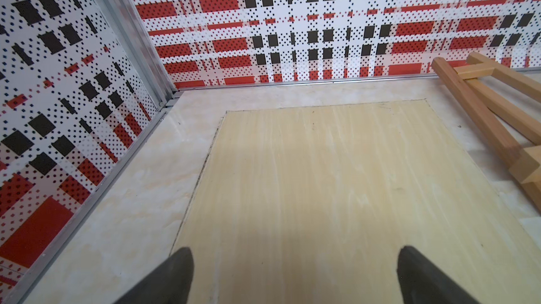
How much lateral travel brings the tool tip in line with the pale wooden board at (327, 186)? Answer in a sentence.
I need to move sideways to line up with the pale wooden board, and the move is 37 mm to the right.
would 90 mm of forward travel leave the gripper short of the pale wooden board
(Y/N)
Y
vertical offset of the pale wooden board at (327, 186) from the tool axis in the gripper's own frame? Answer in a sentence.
The up/down offset of the pale wooden board at (327, 186) from the tool axis, in the end effector's frame, is 62 mm down.
